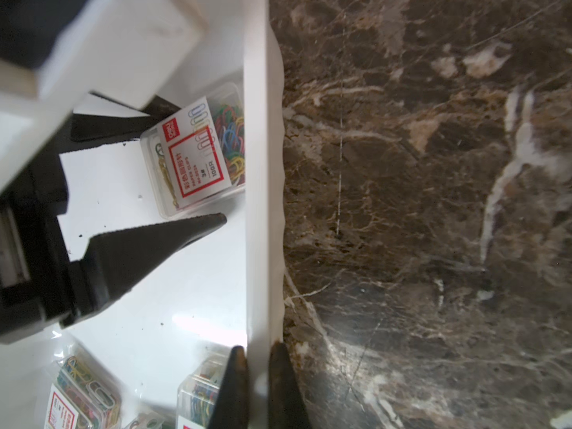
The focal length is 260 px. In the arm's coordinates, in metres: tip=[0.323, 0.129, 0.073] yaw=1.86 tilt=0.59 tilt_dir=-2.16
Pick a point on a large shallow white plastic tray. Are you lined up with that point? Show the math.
Large shallow white plastic tray: pixel (208, 299)
Where the gripper would land: (302, 303)
Error right in the picture ≈ -0.061 m
Error up in the picture ≈ -0.005 m
Picture right, in the arm's axes = (cos(yaw), sin(yaw)) = (cos(1.86), sin(1.86)) = (-0.285, 0.958)
Picture up, in the arm's axes = (-sin(yaw), cos(yaw)) = (-0.958, -0.285)
Move = error right × picture right + error up × picture up = -0.061 × (-0.285, 0.958) + (-0.005) × (-0.958, -0.285) = (0.022, -0.057) m
Goal = tip + move = (0.323, 0.129) + (0.022, -0.057) = (0.345, 0.072) m
Length of the move = √(0.022² + (-0.057)²) = 0.061 m
Lined up (within 0.02 m)? 0.061 ≥ 0.02, so no
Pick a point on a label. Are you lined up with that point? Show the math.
Label: pixel (195, 161)
Where the gripper would land: (302, 303)
Error right in the picture ≈ -0.054 m
Error up in the picture ≈ 0.075 m
Picture right, in the arm's axes = (cos(yaw), sin(yaw)) = (cos(1.86), sin(1.86)) = (-0.285, 0.958)
Picture up, in the arm's axes = (-sin(yaw), cos(yaw)) = (-0.958, -0.285)
Move = error right × picture right + error up × picture up = -0.054 × (-0.285, 0.958) + 0.075 × (-0.958, -0.285) = (-0.056, -0.073) m
Goal = tip + move = (0.323, 0.129) + (-0.056, -0.073) = (0.267, 0.056) m
Length of the move = √((-0.056)² + (-0.073)²) = 0.092 m
Lined up (within 0.02 m)? 0.092 ≥ 0.02, so no
